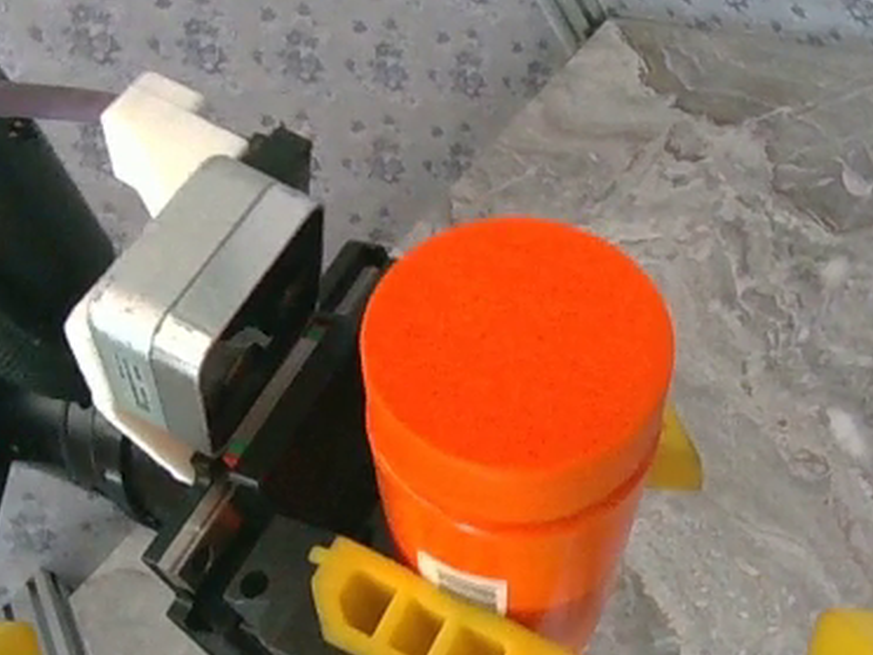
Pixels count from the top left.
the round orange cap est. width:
4.8 cm
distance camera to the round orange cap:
14.5 cm
